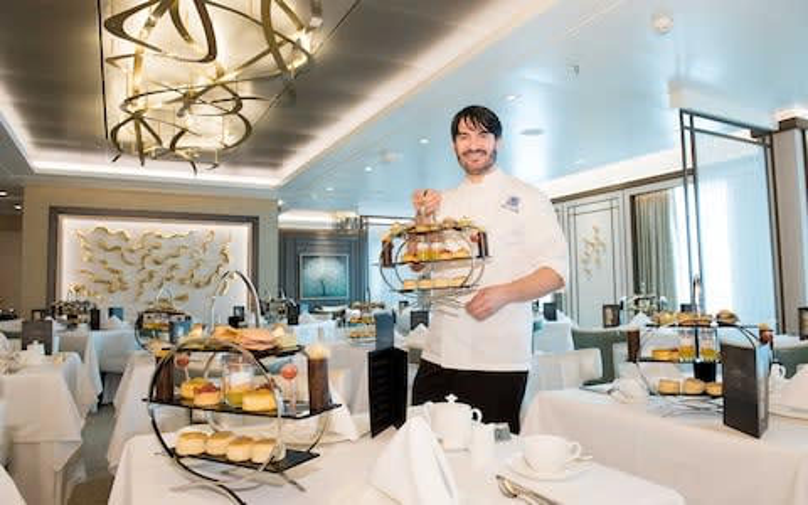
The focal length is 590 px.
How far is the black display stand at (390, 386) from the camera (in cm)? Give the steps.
Edges: (387, 347), (387, 428)
True size: about 18.9 cm
Size in the image = 428 - 347 = 81 px
Distance = focal length * true size / size in the image = 590 * 18.9 / 81 = 137.7 cm
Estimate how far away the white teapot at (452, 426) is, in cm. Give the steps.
Edges: (424, 413), (481, 413)
True size: about 12.0 cm
Size in the image = 481 - 424 = 57 px
Distance = focal length * true size / size in the image = 590 * 12.0 / 57 = 124.2 cm
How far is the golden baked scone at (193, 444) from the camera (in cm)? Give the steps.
Edges: (174, 443), (206, 443)
True size: about 5.9 cm
Size in the image = 206 - 174 = 32 px
Distance = focal length * true size / size in the image = 590 * 5.9 / 32 = 108.8 cm
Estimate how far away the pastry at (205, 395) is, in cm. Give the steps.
Edges: (193, 396), (221, 396)
True size: about 5.2 cm
Size in the image = 221 - 193 = 28 px
Distance = focal length * true size / size in the image = 590 * 5.2 / 28 = 109.6 cm
